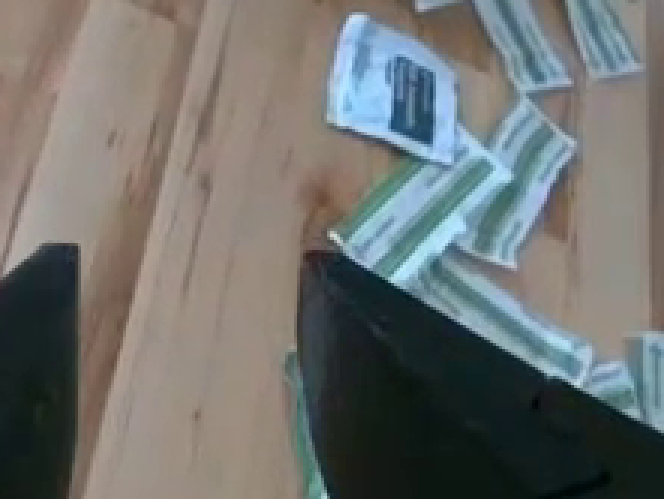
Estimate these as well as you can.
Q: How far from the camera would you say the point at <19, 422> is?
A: The point at <19, 422> sits 66 mm from the camera.
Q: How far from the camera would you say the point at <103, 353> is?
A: The point at <103, 353> sits 309 mm from the camera.
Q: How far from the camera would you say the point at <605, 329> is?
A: The point at <605, 329> sits 431 mm from the camera.
